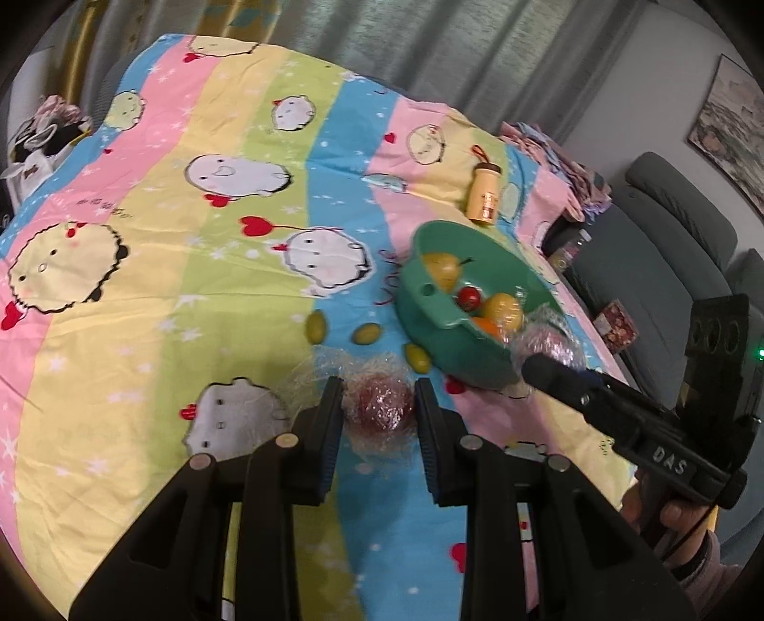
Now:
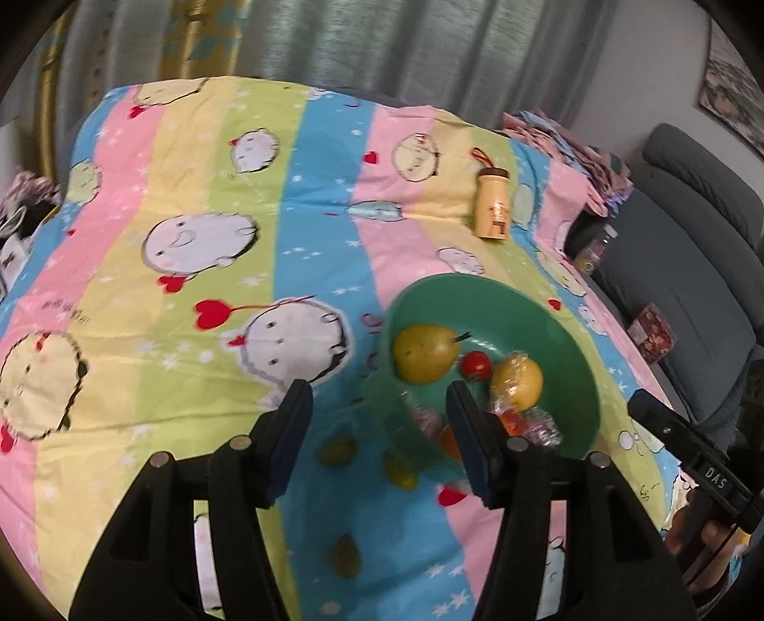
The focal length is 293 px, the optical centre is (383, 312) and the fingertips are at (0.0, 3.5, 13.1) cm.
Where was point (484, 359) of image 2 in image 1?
[476, 293]
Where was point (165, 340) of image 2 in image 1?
[213, 238]
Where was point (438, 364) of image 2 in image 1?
[447, 279]
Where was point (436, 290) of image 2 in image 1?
[444, 233]
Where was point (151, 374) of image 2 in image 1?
[199, 261]
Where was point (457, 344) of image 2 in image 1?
[461, 267]
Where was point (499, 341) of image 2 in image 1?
[487, 286]
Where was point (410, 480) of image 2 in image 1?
[424, 363]
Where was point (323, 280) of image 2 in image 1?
[348, 220]
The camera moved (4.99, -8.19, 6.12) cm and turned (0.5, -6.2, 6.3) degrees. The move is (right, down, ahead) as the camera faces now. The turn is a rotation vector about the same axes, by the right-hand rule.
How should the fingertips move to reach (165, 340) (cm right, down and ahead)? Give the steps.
In image 1: (213, 238)
Lens distortion: too large to triangulate
Depth by eye: about 21.7 cm
Right of the camera: about -20.2 cm
Down from the camera: about 2.7 cm
Offset = (right, down, depth) - fingertips = (-20.2, 2.7, 21.7) - (0.0, 3.5, 13.1) = (-20.2, -0.8, 8.6) cm
If I closed now, would that point be between the fingertips? no
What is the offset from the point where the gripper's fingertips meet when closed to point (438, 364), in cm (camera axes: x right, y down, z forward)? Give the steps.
In image 1: (447, 279)
Lens distortion: small
Without the rotation = (447, 279) rotated by (-0.5, 6.2, -6.3) degrees = (477, 272)
Parallax in y = 272 - 364 = -92 px
Pixels from centre = 272 - 312 = -40 px
Depth = (focal length * move down - pixels from centre * move ahead) / parallax = (293 * (-8.19) - (-40) * 6.12) / (-92) = (-2399.67 - (-244.8)) / (-92) = -2154.87 / (-92) = 23.4 cm
Right of the camera: about 4.5 cm
Down from the camera: about 4.3 cm
Offset = (right, down, depth) - fingertips = (4.5, 4.3, 23.4) - (0.0, 3.5, 13.1) = (4.5, 0.8, 10.3) cm
If I closed now, would that point be between the fingertips? no
